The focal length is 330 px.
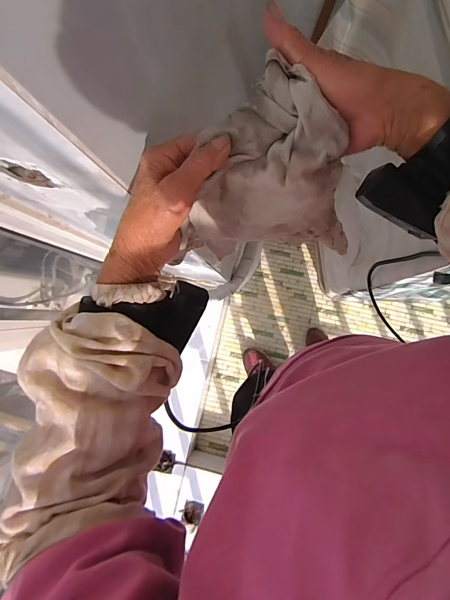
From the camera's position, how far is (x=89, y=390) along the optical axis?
24.8 cm

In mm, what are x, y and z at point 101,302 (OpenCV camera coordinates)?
(-83, -3, 246)

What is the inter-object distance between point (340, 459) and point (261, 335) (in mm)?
1065

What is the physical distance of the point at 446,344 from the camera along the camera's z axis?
21.8 cm

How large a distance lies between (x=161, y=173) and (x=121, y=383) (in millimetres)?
149

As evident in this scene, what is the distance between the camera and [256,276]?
1260mm

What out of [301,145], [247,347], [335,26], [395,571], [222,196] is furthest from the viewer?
[247,347]

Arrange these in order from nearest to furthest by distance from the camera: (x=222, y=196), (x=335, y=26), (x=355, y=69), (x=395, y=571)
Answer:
(x=395, y=571) → (x=355, y=69) → (x=222, y=196) → (x=335, y=26)

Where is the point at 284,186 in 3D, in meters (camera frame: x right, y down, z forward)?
(0.046, -0.087, 0.232)

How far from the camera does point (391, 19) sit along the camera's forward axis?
32.3cm

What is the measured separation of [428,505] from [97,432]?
195mm

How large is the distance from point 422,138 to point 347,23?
0.32 meters

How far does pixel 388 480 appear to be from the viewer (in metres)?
0.15

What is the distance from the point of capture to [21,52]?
0.15 metres

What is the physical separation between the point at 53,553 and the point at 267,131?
286mm

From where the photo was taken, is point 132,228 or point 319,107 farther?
point 132,228

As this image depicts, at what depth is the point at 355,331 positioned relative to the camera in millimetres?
1194

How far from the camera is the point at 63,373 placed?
9.80 inches

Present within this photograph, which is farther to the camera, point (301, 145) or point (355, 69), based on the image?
point (301, 145)

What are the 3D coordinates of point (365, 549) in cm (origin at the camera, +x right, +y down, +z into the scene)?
(5.5, 9.1, 13.7)

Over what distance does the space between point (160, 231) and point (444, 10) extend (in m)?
0.31

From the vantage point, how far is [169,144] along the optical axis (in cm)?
24.2

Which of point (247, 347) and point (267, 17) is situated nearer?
point (267, 17)
